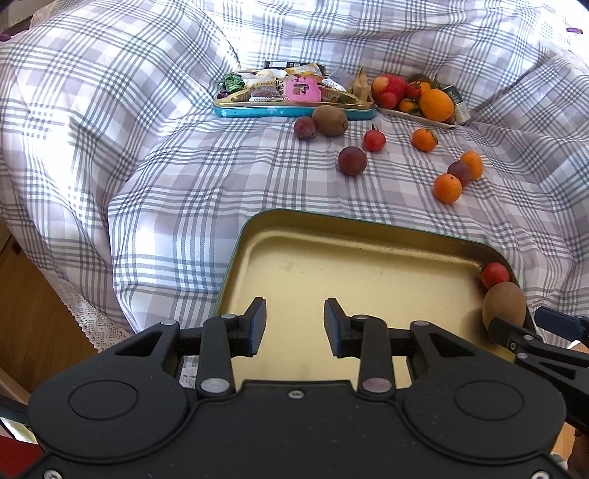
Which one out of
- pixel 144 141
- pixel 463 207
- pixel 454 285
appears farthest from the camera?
pixel 144 141

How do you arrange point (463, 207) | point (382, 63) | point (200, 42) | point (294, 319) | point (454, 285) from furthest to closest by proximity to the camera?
point (382, 63)
point (200, 42)
point (463, 207)
point (454, 285)
point (294, 319)

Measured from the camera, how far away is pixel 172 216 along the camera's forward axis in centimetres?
29.2

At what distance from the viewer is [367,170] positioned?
0.358m

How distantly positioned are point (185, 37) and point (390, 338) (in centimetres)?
60.0

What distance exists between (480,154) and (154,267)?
57.2 cm

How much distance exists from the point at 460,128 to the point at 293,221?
481 millimetres

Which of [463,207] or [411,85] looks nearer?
[463,207]

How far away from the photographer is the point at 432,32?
431 mm

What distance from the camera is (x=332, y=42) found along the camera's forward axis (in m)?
0.522

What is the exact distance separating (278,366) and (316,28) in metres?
0.596

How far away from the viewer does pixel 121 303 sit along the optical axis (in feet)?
0.900

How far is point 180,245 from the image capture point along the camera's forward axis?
27.7 cm

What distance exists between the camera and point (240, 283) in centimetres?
24.8

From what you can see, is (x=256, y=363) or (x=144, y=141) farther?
(x=144, y=141)

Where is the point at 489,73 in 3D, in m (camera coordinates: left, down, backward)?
(-0.453, -0.390, -0.432)

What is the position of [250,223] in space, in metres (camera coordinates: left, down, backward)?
(0.043, -0.016, -0.259)

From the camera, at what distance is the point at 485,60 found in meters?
0.416

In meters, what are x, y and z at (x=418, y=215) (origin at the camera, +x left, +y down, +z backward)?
(-0.143, -0.029, -0.300)

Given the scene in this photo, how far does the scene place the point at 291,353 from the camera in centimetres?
21.5

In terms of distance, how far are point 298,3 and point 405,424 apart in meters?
0.694

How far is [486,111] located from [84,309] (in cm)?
94.0
